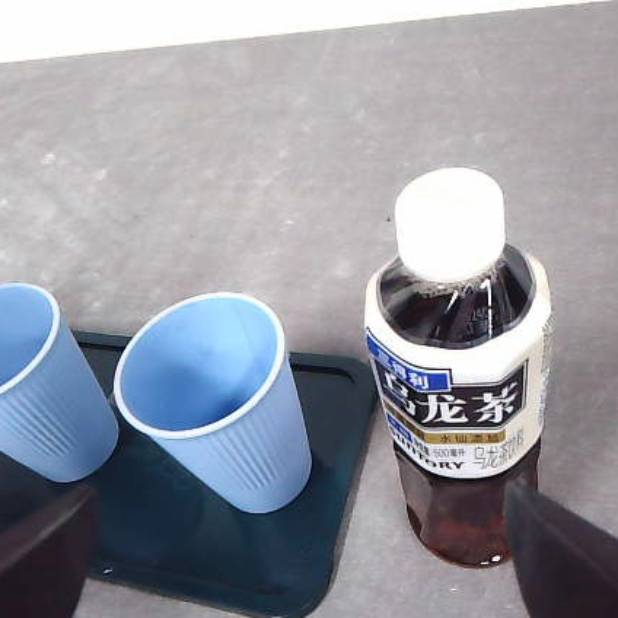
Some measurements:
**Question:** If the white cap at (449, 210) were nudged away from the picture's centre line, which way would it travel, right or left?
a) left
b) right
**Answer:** b

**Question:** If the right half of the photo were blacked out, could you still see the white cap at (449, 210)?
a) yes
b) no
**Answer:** b

